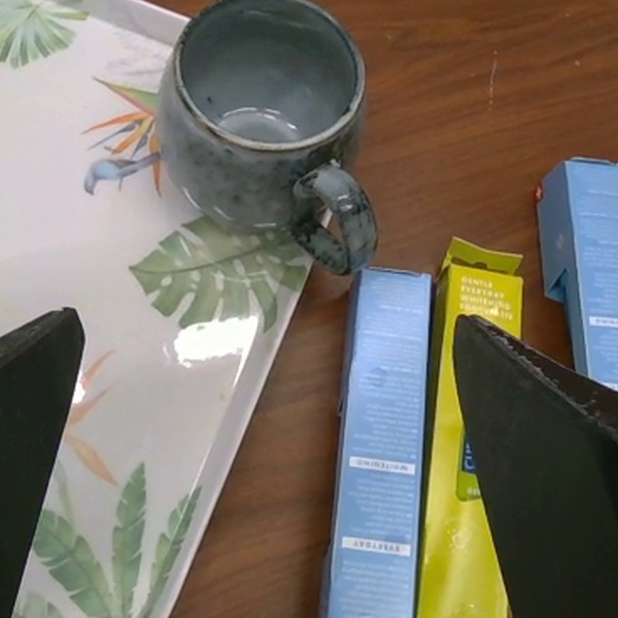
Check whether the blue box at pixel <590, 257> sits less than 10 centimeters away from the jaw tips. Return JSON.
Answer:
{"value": false}
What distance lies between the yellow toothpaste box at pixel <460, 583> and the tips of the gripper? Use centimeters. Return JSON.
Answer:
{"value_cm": 17.2}
